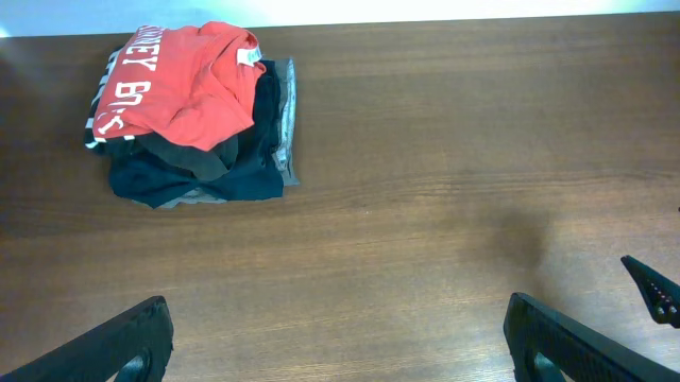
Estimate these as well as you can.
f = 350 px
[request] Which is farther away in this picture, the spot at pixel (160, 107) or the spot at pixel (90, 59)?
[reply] It would be the spot at pixel (90, 59).
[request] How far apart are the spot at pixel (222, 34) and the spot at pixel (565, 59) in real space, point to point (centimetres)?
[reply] It comes to 69.2 centimeters.
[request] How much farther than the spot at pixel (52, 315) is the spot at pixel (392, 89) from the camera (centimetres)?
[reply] I'd say 19.4 centimeters.
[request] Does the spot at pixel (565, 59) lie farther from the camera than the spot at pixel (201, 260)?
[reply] Yes.
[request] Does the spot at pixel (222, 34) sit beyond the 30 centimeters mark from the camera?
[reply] Yes.
